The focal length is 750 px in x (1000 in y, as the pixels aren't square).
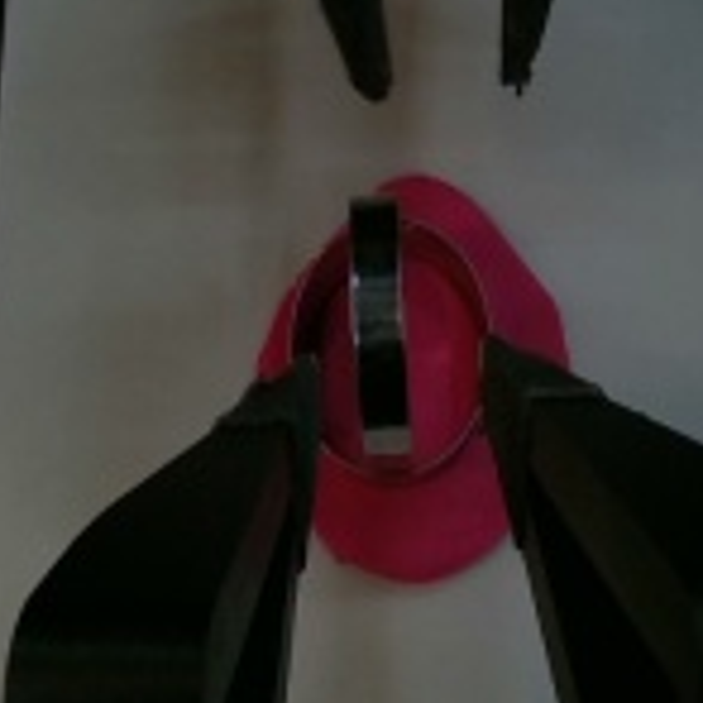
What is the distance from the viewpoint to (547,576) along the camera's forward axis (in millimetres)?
118

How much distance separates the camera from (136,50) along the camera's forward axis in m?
0.256

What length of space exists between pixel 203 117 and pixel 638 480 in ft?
0.634

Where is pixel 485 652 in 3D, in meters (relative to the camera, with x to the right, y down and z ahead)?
(0.038, 0.063, 0.213)

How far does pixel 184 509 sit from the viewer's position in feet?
0.299

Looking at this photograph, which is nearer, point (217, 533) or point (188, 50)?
point (217, 533)

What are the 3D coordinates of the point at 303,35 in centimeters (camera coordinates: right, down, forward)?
(-1.6, -8.0, 24.9)

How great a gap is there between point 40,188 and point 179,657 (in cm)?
21.0

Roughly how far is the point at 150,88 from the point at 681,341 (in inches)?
7.16

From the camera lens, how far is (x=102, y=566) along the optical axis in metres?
0.081

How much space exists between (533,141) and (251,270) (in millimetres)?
95

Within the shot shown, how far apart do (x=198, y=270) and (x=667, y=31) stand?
0.162 meters

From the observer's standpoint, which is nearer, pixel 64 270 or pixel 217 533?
pixel 217 533

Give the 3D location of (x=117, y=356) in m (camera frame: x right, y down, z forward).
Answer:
(-0.075, 0.001, 0.240)

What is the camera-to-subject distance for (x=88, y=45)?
0.258 meters

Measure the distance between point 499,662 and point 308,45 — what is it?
6.20 inches

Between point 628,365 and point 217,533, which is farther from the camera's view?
point 628,365

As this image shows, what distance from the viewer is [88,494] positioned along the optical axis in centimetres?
23.4

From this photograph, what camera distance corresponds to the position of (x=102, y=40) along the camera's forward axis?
258 mm

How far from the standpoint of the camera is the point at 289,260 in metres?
0.238

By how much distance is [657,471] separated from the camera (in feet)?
0.300
